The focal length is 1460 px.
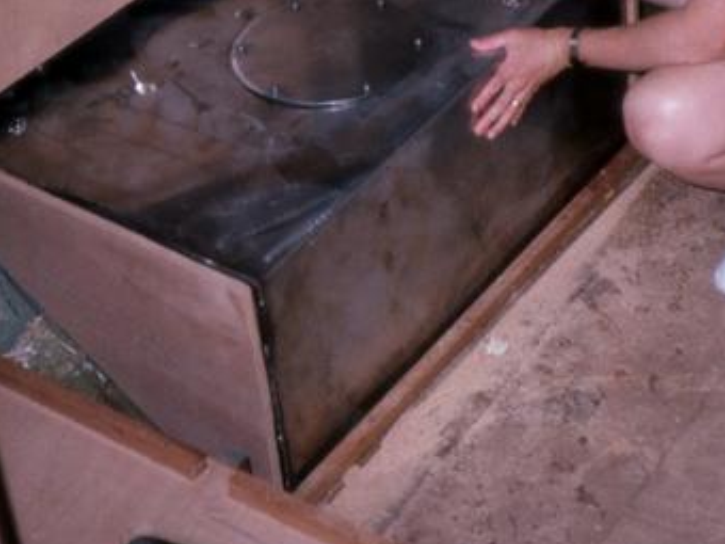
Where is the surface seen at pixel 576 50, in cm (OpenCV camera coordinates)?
(22, -23, 151)

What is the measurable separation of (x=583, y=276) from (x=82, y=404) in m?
0.63

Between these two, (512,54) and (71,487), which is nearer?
(71,487)

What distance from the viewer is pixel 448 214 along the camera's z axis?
1.52 meters

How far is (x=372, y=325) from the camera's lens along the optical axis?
1.48 metres

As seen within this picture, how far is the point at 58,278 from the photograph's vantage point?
4.84ft

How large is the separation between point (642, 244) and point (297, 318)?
0.55 meters

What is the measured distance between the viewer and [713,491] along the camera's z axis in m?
1.45

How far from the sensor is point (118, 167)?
142 cm

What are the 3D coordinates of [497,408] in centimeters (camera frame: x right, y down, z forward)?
(14, 15, 156)

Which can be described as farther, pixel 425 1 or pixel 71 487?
pixel 425 1

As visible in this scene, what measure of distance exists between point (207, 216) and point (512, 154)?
40cm

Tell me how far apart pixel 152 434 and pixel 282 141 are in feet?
1.06

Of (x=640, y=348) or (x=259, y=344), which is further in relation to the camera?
(x=640, y=348)

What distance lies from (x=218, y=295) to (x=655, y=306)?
59 cm

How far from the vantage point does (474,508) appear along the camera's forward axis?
147 cm

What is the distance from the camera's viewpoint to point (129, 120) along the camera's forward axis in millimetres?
1478

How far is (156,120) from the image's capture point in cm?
148

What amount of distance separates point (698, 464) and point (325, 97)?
0.53 metres

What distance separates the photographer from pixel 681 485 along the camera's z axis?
57.5 inches

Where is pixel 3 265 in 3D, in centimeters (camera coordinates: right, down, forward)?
(-37, -1, 154)
